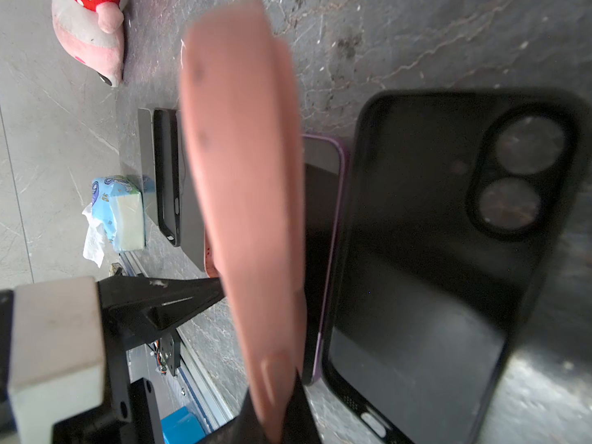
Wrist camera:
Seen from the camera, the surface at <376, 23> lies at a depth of 122 mm.
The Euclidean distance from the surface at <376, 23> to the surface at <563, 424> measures 154 mm.
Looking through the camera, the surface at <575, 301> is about 90 mm away.
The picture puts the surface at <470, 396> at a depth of 116 mm.
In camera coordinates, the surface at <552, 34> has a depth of 85 mm.
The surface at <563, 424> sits 97 mm from the camera.
